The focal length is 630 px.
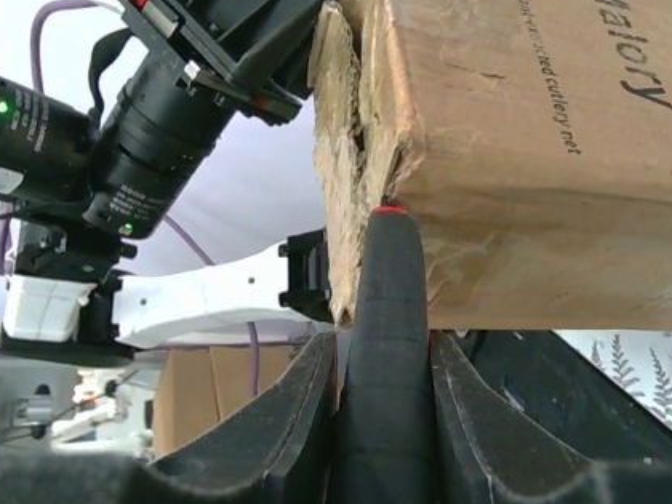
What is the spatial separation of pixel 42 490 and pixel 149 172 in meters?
0.360

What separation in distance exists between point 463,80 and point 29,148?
0.250 m

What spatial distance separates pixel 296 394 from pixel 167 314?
51.7cm

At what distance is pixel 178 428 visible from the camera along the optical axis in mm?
691

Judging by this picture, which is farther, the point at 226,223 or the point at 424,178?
the point at 226,223

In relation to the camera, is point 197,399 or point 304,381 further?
point 197,399

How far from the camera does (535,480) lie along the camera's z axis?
63 millimetres

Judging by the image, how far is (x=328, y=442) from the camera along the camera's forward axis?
11.2 cm

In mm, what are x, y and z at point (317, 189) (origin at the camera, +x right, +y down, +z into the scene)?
(-24, -86, 880)

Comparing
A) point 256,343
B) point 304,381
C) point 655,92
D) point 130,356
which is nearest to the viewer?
point 304,381

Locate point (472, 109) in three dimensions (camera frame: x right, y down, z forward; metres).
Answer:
(0.044, -0.046, 0.200)

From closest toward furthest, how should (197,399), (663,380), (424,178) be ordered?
1. (424,178)
2. (663,380)
3. (197,399)

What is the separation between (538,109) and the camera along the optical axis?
20.9 centimetres

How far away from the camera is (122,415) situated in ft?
4.834

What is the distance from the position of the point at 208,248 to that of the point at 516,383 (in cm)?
50.0

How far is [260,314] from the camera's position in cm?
57.2

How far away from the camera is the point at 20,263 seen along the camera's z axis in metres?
0.431

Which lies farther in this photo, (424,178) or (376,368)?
(424,178)

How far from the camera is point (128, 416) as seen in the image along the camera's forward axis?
1.490 metres

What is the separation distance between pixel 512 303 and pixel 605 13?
0.135 metres

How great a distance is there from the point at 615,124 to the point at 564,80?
0.025m

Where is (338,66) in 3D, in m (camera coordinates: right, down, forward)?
(0.001, -0.085, 0.291)

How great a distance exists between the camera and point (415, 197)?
7.74 inches
